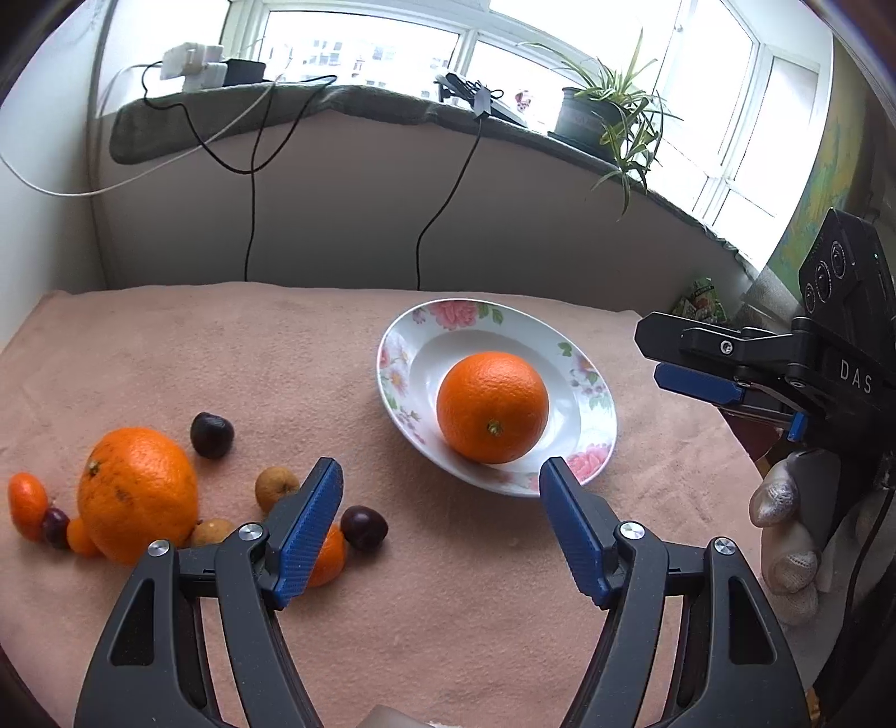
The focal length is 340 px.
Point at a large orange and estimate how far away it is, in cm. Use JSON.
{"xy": [493, 407], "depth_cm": 16.7}
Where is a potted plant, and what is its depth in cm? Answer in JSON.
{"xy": [611, 120], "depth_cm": 37.4}
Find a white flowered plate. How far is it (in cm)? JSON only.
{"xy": [430, 337], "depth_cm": 26.4}
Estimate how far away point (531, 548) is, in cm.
17.6
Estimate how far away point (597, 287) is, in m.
0.617
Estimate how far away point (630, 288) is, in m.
0.647
